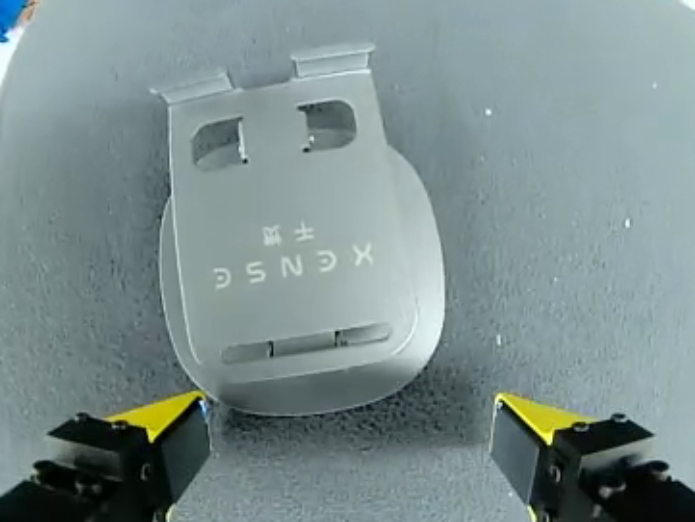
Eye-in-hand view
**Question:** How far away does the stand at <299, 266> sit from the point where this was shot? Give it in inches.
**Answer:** 3.8in, roughly.

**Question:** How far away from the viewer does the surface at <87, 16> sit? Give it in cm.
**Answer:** Roughly 12.0cm from the viewpoint.

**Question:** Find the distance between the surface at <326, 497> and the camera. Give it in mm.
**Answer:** Roughly 108mm.

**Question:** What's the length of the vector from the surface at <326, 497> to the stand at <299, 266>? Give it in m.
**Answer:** It's about 0.071m.

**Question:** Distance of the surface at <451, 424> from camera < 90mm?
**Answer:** No.

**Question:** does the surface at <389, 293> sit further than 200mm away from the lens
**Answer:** No.

